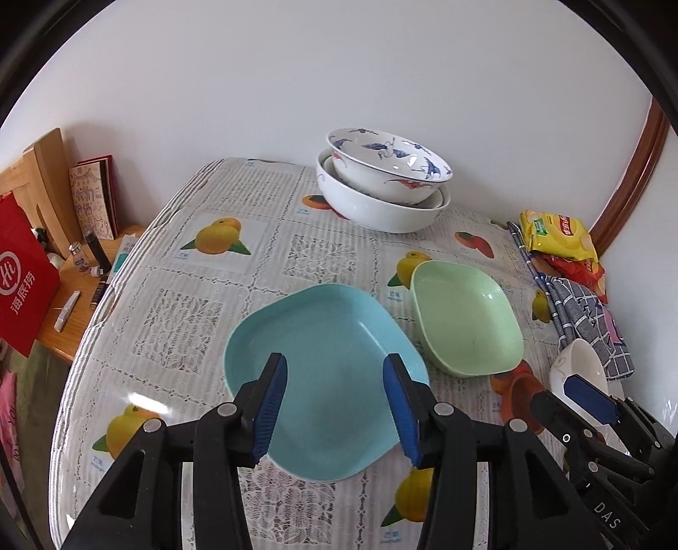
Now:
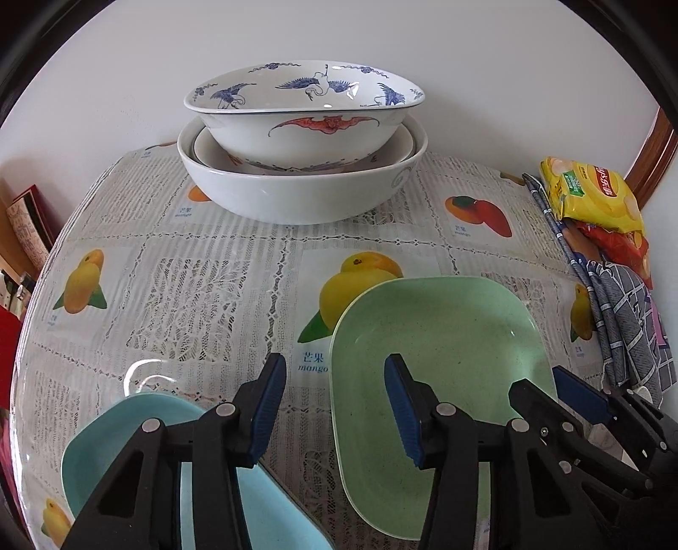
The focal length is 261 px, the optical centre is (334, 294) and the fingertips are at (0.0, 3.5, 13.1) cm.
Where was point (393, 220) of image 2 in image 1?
[426, 239]
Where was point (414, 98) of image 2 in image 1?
[446, 174]
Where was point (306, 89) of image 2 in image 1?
[378, 151]
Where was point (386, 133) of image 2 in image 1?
[430, 192]
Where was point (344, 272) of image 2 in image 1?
[407, 257]
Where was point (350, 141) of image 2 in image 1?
[416, 194]
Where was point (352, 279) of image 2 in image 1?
[411, 261]
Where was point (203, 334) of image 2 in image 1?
[339, 273]
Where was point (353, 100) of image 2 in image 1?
[409, 166]
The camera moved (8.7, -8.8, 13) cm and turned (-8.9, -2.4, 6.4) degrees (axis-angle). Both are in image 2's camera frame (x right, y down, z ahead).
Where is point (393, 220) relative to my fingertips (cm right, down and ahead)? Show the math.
Match in image 1: (426, 239)
Lens distortion: too large to triangulate
Depth ~ 20.6 cm
Right of the camera ~ 4.9 cm
Down from the camera ~ -6.1 cm
Offset = (right, down, depth) - fingertips = (4.9, -6.1, 20.6) - (0.0, 3.5, 13.1) = (4.9, -9.6, 7.5) cm
Between the fingers? no
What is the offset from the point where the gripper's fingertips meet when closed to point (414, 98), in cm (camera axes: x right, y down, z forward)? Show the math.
Match in image 1: (446, 174)
Lens distortion: too large to triangulate
Depth ~ 14.2 cm
Right of the camera ~ 5.7 cm
Down from the camera ~ -14.1 cm
Offset = (right, down, depth) - fingertips = (5.7, -14.1, 14.2) - (0.0, 3.5, 13.1) = (5.7, -17.6, 1.1) cm
Between the fingers? no
